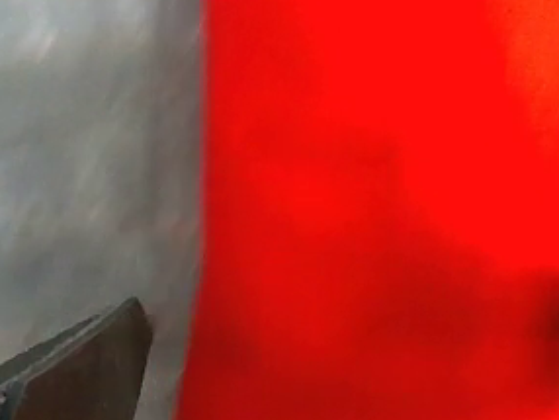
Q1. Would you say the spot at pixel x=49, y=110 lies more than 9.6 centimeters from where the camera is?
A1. Yes

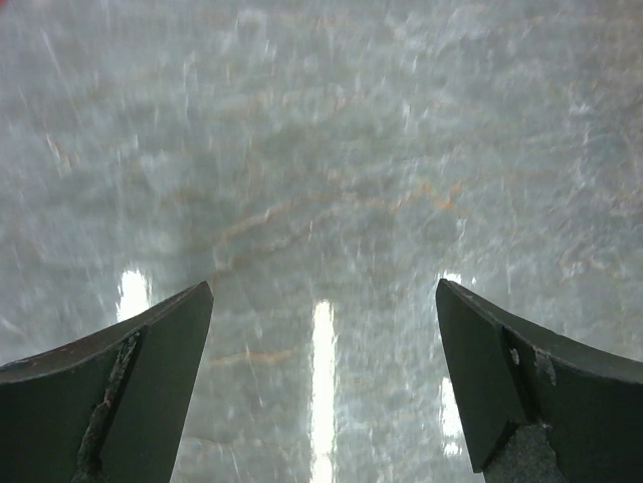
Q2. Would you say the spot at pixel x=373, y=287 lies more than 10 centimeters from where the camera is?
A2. Yes

